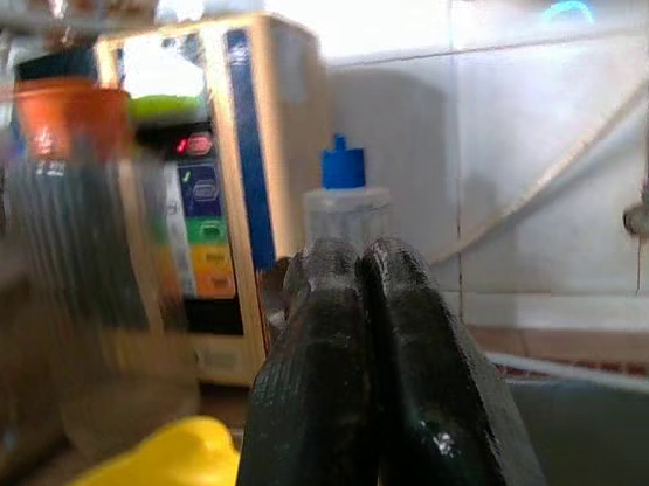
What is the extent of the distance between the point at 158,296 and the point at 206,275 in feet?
0.12

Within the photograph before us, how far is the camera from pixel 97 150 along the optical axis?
0.29m

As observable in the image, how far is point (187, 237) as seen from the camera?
34.9 cm

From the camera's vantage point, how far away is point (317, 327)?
65mm

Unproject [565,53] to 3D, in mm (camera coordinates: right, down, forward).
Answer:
(216, -171, 413)

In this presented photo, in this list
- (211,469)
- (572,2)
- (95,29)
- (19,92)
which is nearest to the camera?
(211,469)

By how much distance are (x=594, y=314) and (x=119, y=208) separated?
17.21 inches

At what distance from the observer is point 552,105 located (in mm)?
426

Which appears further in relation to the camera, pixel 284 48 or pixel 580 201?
pixel 580 201

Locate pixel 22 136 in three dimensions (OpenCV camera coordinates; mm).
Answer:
(-187, -67, 289)

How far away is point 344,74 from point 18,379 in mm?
379

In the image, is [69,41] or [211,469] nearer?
[211,469]

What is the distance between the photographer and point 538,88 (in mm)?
426

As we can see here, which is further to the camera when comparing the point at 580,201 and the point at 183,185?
the point at 580,201

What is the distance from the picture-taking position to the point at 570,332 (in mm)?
460

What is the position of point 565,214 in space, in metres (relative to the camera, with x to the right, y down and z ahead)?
(0.230, -0.027, 0.444)

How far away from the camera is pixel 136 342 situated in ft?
1.14

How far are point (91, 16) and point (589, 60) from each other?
44.2cm

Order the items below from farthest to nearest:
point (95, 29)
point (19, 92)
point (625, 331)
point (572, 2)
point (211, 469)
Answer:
point (625, 331) > point (572, 2) > point (95, 29) > point (19, 92) > point (211, 469)

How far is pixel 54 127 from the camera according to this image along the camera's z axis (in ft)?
0.92

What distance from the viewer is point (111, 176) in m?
0.30

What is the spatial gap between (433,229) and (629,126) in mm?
197

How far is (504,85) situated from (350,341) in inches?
17.22
